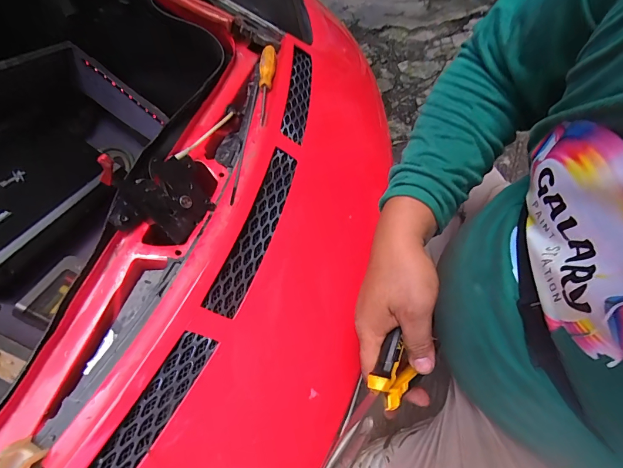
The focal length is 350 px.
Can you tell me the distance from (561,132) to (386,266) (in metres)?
0.171

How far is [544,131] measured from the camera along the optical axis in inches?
11.87

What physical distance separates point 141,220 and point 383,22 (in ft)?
5.404

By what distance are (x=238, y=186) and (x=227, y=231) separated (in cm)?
7.2

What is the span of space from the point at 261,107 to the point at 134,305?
0.341 metres

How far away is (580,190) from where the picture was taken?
0.248 metres

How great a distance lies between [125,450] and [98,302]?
0.160m

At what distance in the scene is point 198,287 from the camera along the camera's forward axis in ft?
1.227

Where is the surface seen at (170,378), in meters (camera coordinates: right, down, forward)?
(-0.143, 0.147, 0.347)

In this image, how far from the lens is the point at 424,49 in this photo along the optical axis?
1493 millimetres

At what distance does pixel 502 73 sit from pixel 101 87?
29.55 inches

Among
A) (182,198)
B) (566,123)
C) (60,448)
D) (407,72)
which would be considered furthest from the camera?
(407,72)

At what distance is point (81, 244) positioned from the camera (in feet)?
2.253

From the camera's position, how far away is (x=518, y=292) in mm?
330

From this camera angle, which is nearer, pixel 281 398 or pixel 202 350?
pixel 202 350

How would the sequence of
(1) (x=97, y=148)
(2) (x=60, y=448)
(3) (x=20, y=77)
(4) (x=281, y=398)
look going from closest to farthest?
1. (2) (x=60, y=448)
2. (3) (x=20, y=77)
3. (1) (x=97, y=148)
4. (4) (x=281, y=398)

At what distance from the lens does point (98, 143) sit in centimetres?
74.6

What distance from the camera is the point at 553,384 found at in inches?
11.57

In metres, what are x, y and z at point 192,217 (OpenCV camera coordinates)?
(-0.153, -0.020, 0.449)

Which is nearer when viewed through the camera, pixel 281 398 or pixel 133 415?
pixel 133 415

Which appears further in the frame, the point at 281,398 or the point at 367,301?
the point at 281,398

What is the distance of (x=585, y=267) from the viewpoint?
0.252 metres

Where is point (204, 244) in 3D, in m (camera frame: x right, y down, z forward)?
(-0.130, 0.013, 0.423)
